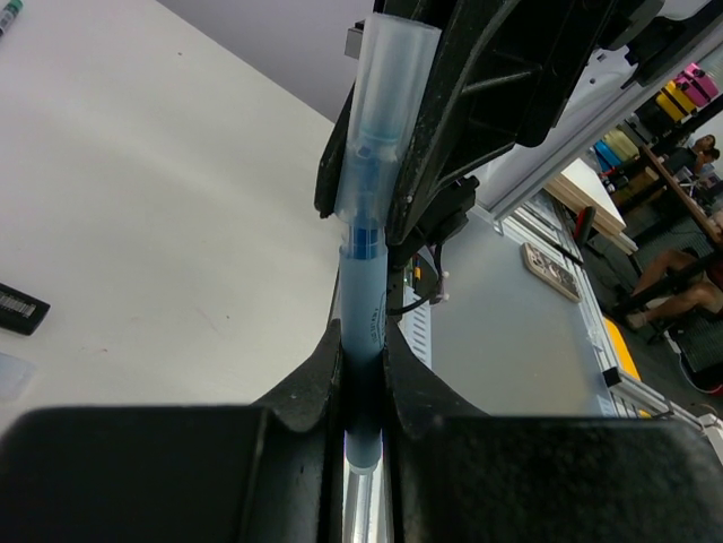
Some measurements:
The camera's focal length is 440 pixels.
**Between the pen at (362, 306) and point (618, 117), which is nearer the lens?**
the pen at (362, 306)

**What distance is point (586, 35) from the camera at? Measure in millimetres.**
127 mm

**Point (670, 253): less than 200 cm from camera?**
nope

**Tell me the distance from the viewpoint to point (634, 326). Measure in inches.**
142.2 in

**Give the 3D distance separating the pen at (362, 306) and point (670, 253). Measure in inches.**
167.1 in

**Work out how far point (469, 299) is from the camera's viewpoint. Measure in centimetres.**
63.0 cm

